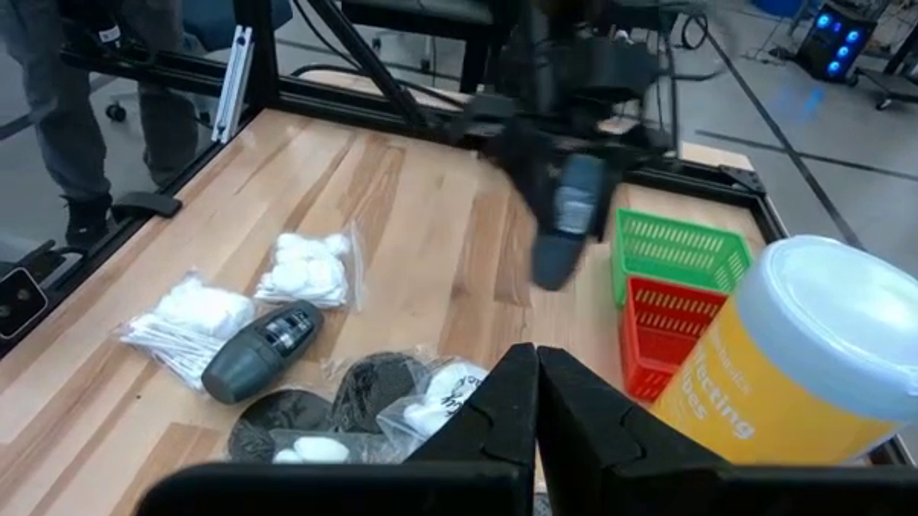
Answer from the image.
Query: If the camera pans left, will the white lid drift toward the middle of the frame?
Result: no
Query: Which side of the white lid is its near side to the gripper, right or left, as the camera sees it?
Result: left
